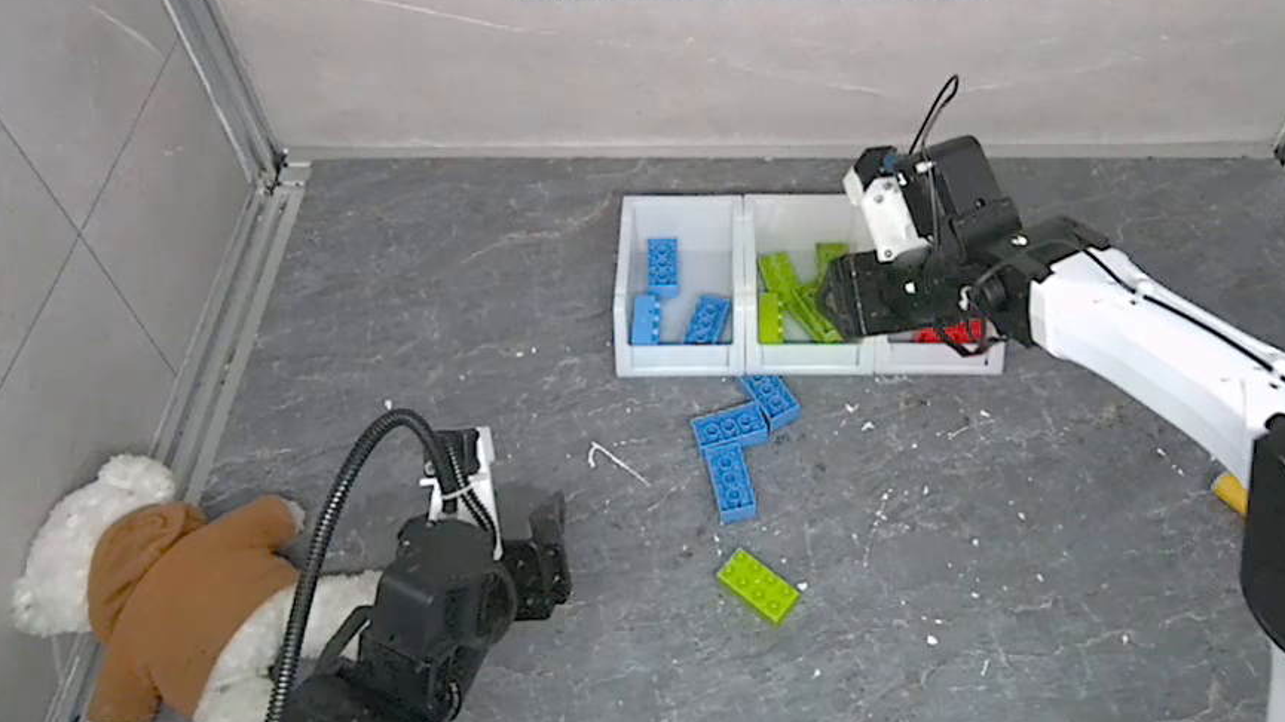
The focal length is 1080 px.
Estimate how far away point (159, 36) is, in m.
1.065
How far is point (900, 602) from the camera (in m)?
0.907
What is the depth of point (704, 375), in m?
1.035
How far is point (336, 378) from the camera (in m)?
1.047
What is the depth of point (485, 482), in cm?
74.4
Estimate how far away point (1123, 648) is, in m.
0.883
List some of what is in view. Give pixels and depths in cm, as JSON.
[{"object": "blue lego brick", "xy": [779, 401], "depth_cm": 100.5}]
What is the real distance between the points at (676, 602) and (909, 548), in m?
0.206
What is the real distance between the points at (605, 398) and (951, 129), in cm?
51.9
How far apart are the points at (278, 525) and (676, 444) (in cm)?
34.6
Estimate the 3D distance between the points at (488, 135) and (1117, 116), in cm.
72.9
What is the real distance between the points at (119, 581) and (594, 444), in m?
0.389
